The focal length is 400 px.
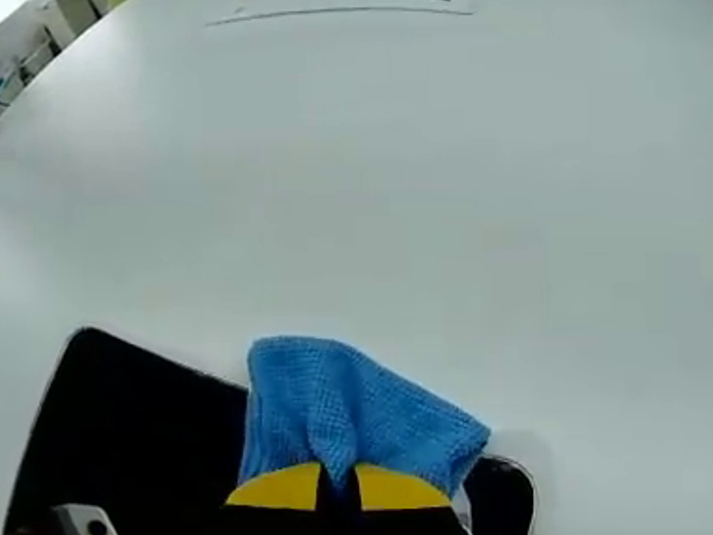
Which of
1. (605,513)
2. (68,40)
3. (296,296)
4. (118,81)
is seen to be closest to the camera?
(605,513)

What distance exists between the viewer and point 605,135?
0.206 m

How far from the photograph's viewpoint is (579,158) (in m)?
0.197

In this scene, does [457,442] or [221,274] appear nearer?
[457,442]

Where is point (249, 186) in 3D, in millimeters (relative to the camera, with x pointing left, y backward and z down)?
(59, -211, -46)

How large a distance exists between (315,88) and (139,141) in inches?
5.48

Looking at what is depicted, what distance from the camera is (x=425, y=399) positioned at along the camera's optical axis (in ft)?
0.388

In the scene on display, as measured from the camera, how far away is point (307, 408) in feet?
0.396

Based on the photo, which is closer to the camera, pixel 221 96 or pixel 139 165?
pixel 139 165

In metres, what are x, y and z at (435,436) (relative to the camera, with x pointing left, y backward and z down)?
(-0.025, -0.110, 0.051)

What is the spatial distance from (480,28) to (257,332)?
309 mm

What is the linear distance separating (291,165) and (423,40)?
0.173 metres

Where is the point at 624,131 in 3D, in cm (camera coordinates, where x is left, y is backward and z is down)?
(-18.0, -20.8, -9.2)

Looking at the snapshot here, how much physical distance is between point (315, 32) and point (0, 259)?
0.335 meters

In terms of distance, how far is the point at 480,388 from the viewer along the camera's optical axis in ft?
0.461

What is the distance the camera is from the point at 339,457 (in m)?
0.106

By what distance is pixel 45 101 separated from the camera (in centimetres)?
38.2

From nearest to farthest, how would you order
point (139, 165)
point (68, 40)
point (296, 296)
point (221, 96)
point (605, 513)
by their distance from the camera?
point (605, 513), point (296, 296), point (139, 165), point (221, 96), point (68, 40)

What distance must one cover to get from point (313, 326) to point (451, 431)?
2.94 inches

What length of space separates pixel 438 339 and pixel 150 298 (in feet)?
0.461

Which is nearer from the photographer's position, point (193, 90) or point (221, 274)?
point (221, 274)

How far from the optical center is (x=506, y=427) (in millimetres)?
131

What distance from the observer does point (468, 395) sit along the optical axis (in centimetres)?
14.0
